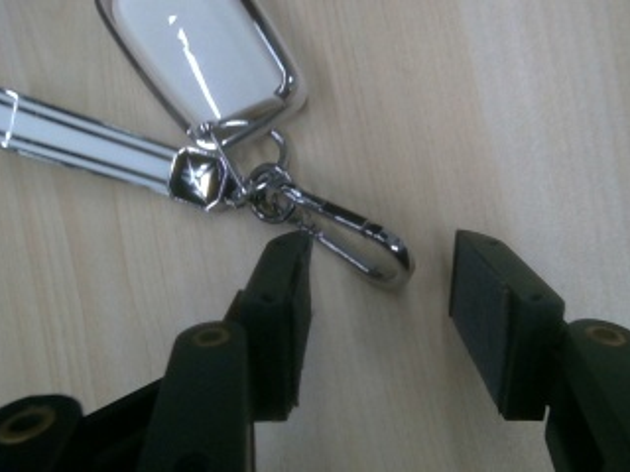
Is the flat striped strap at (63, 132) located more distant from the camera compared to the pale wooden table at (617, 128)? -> Yep.
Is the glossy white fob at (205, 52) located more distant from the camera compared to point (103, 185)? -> Nope.
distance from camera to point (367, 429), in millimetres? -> About 124 millimetres.
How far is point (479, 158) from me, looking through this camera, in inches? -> About 4.5 inches.
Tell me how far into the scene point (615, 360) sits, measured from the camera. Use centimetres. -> About 5.8 centimetres.
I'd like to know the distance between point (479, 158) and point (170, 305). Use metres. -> About 0.105 metres.
